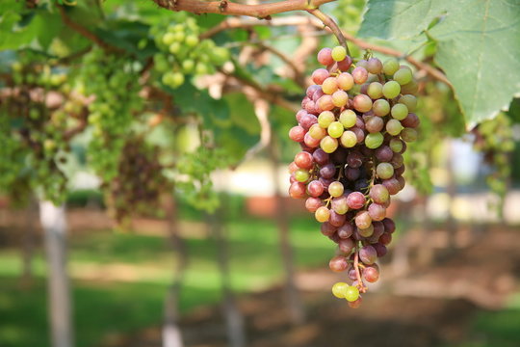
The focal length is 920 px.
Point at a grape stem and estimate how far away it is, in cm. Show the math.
Pixel: (331, 27)
Opposite edges: (314, 9), (350, 55)
Apparent size = sqrt((350 - 314)**2 + (55 - 9)**2) = 58 px
Actual size ~ 6.3 cm
Distance = focal length * actual size / apparent size = 920 * 6.3 / 58 = 99.9 cm
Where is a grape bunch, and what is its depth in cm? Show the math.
Pixel: (354, 158)
Opposite edges: (349, 305), (360, 60)
Apparent size = sqrt((360 - 349)**2 + (305 - 60)**2) = 245 px
Actual size ~ 27.0 cm
Distance = focal length * actual size / apparent size = 920 * 27.0 / 245 = 101.4 cm
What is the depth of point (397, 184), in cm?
100.0
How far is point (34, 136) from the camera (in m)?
1.485
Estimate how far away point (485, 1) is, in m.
1.032
